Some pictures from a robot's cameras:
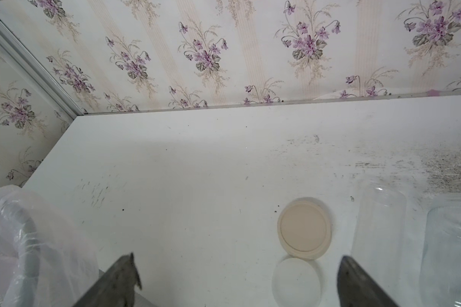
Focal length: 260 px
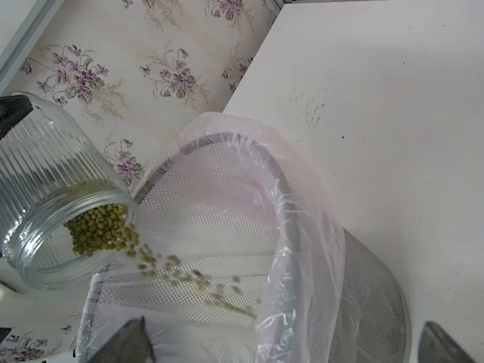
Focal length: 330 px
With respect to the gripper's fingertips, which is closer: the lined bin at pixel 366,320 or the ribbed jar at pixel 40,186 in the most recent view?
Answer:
ribbed jar
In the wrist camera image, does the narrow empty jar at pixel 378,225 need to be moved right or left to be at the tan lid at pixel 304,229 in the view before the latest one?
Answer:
left
